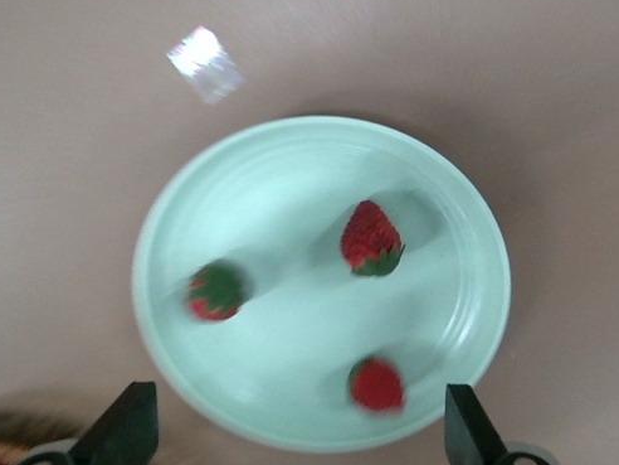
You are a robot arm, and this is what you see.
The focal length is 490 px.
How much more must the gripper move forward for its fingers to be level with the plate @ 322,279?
4.5 inches
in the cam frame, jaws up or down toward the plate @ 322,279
Up
